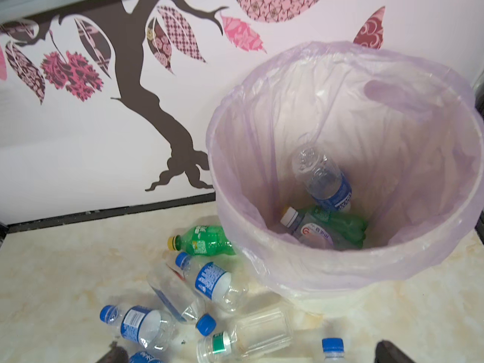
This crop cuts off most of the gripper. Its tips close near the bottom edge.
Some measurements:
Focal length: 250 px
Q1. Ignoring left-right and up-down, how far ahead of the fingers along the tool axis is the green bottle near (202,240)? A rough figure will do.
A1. 0.36 m.

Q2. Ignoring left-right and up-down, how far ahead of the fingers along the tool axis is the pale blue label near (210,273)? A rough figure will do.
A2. 0.30 m.

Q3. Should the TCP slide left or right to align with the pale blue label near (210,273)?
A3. Left.

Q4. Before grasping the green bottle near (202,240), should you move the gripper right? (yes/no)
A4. No.

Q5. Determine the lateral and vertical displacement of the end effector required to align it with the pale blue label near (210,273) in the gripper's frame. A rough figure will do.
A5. 0.07 m to the left, 0.21 m down.

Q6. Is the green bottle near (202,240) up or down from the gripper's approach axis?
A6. Down.

